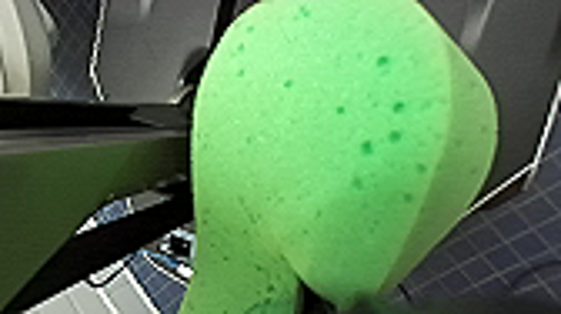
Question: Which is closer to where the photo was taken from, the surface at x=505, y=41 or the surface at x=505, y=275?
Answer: Of the two, the surface at x=505, y=41 and the surface at x=505, y=275, the one nearest the camera is the surface at x=505, y=41.

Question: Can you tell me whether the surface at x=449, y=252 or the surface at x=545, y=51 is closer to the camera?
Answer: Of the surface at x=449, y=252 and the surface at x=545, y=51, the lower depth value goes to the surface at x=545, y=51.

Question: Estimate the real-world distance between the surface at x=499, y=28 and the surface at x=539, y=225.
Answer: Straight-line distance, the surface at x=499, y=28 to the surface at x=539, y=225: 46.9 centimetres.

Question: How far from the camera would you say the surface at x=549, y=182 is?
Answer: In this image, the depth of the surface at x=549, y=182 is roughly 55.5 centimetres.

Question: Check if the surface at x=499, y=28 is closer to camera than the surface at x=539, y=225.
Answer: Yes.

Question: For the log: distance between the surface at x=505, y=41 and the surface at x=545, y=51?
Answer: Between the surface at x=505, y=41 and the surface at x=545, y=51, the distance is 4.0 centimetres.

